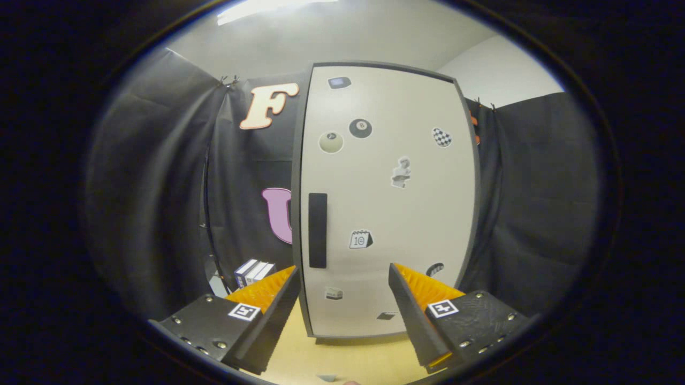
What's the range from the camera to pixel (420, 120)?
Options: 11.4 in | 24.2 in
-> 11.4 in
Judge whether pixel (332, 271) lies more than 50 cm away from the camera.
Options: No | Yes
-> No
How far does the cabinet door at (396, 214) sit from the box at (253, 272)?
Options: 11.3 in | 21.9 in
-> 21.9 in
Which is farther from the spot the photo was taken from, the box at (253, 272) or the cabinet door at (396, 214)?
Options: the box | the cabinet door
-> the box
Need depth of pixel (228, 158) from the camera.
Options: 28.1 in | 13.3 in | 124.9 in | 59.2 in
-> 28.1 in
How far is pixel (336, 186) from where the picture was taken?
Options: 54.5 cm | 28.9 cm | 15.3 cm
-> 28.9 cm
